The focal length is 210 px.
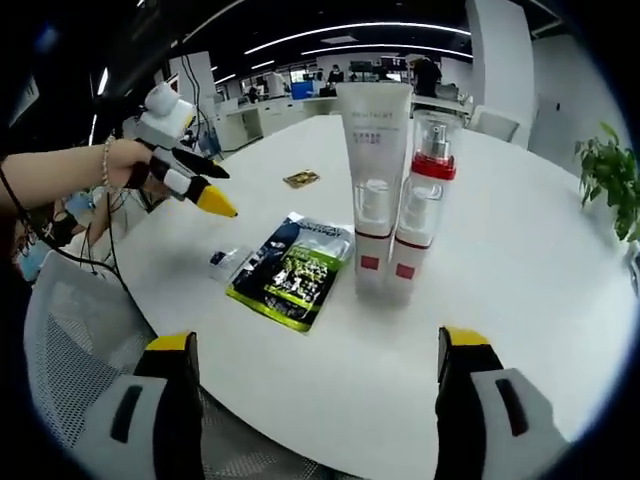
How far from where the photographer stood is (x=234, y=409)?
13.2cm

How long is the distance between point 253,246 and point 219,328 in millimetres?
128

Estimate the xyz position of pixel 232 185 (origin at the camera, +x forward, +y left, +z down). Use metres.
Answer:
(0.466, 0.204, -0.132)

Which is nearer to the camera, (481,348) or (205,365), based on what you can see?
(481,348)

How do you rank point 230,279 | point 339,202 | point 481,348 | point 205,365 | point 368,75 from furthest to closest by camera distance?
point 368,75 > point 339,202 > point 230,279 > point 205,365 > point 481,348

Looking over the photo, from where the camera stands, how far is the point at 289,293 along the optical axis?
22.0 cm

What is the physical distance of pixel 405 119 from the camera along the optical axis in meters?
0.133

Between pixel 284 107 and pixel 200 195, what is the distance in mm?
2752

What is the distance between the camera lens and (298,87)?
2.288 m

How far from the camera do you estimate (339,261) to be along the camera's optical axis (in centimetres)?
24.4

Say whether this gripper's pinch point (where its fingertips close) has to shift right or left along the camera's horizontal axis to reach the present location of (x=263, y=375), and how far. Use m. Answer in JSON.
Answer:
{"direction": "left", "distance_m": 0.060}

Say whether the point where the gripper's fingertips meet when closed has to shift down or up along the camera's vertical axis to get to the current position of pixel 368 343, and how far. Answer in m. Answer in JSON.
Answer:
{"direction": "down", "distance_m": 0.037}

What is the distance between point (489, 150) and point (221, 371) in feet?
2.973

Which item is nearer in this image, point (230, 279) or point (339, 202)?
point (230, 279)

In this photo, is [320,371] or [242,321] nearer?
[320,371]

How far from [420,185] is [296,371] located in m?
0.186

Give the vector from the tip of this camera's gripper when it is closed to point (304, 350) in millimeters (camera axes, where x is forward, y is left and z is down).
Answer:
(46, 23, 45)

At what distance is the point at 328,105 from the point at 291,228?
2862 mm

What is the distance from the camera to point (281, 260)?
25.7 cm

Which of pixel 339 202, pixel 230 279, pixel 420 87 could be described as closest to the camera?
pixel 230 279

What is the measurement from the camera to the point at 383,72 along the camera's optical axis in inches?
137.04

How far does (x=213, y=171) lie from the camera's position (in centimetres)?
29.8

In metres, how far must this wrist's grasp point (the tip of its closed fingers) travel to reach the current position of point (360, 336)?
0.066

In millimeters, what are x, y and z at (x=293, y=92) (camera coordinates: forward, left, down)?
(2312, 323, -1980)

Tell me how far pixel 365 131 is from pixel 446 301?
183mm

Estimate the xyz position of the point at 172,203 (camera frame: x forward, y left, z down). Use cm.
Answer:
(46.7, 39.1, -10.0)

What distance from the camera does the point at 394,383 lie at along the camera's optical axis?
0.138m
